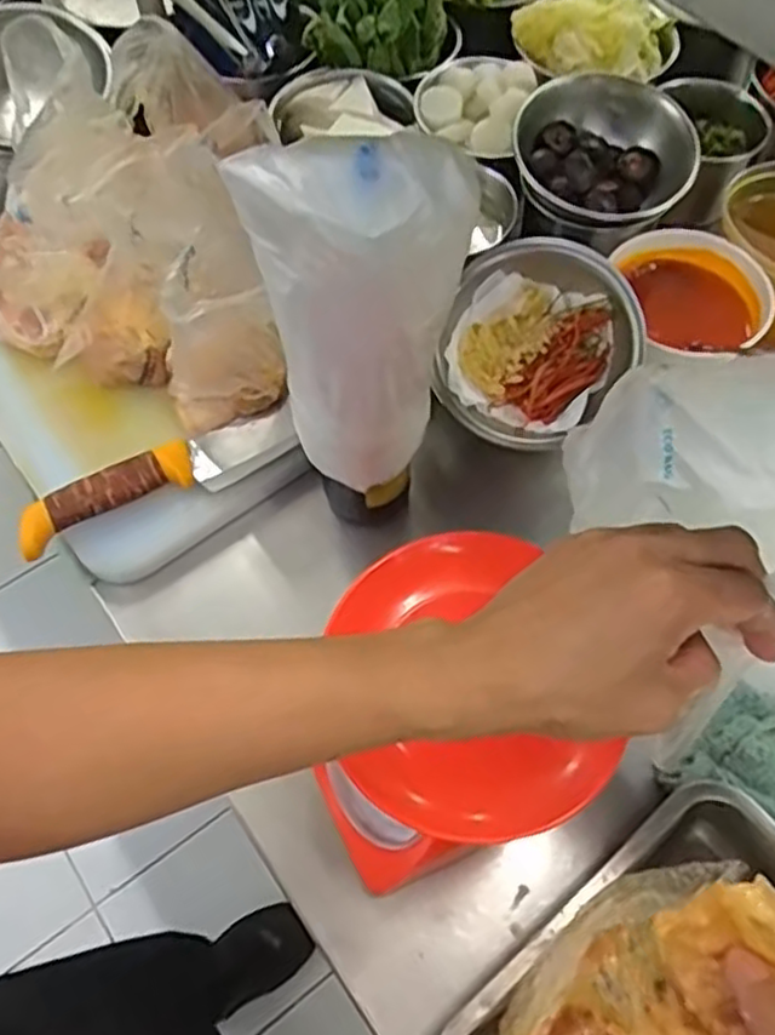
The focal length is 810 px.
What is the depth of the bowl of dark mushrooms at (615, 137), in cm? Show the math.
Endpoints: (515, 161), (701, 161)
Actual size ≈ 16.1 cm
Size in the image = 701 - 515 = 186 px
Distance from the camera = focal length * actual size / size in the image = 810 * 16.1 / 186 = 70.1 cm
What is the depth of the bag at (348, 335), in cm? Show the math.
Endpoints: (362, 138), (364, 495)
Actual size ≈ 21.2 cm
Size in the image = sqrt((364 - 362)^2 + (495 - 138)^2) = 357 px
Distance from the camera = focal length * actual size / size in the image = 810 * 21.2 / 357 = 48.1 cm
